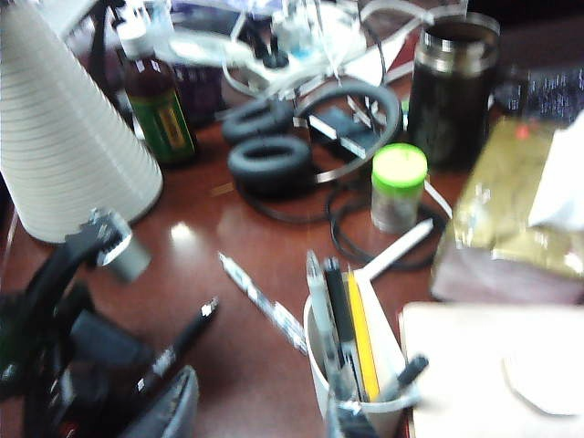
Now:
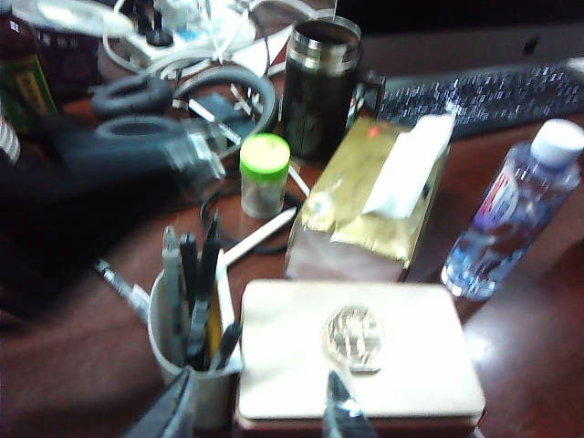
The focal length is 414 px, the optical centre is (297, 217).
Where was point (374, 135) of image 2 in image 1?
[525, 136]
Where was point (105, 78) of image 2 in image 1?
[228, 104]
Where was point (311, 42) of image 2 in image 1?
[444, 43]
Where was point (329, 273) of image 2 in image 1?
[486, 293]
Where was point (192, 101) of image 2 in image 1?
[312, 118]
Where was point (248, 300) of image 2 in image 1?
[408, 326]
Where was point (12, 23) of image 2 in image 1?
[154, 63]
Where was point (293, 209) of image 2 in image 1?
[428, 221]
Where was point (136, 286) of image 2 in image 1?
[278, 304]
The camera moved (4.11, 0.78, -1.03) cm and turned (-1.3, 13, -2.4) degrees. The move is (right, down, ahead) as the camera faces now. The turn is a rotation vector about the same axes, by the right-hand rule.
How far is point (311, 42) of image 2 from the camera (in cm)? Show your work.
Same point in image 1: (444, 43)
Lens distortion: small
Without the rotation = (444, 43) rotated by (1.3, -13, 2.4) degrees = (352, 46)
Parallax in x = 352 - 311 = 41 px
Pixels from centre = 352 - 297 = 55 px
Depth = (focal length · move right - pixels from centre · move ahead) / parallax = (414 · 4.11 - 55 · (-1.03)) / 41 = (1701.54 - (-56.65)) / 41 = 1758.19 / 41 = 42.9 cm
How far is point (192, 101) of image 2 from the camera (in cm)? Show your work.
Same point in image 1: (312, 118)
Lens distortion: small
Without the rotation = (312, 118) rotated by (1.3, -13, 2.4) degrees = (221, 105)
Parallax in x = 221 - 192 = 29 px
Pixels from centre = 221 - 297 = -76 px
Depth = (focal length · move right - pixels from centre · move ahead) / parallax = (414 · 4.11 - (-76) · (-1.03)) / 29 = (1701.54 - 78.28) / 29 = 1623.26 / 29 = 56.0 cm
